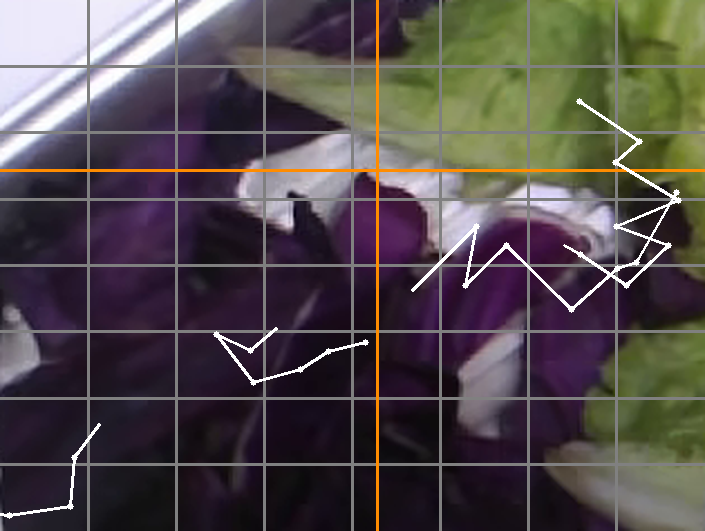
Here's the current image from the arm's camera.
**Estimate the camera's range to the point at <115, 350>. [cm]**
17.5

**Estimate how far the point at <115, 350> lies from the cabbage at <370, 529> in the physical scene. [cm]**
4.9

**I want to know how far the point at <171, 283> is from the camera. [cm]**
17.4

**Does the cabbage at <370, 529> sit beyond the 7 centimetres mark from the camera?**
Yes

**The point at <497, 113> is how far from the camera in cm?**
17.7

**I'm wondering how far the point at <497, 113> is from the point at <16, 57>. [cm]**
8.4

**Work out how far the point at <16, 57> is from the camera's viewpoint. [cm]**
19.5

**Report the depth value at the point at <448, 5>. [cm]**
17.7

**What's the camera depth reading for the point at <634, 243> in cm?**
18.5

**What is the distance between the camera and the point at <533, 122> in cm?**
17.7

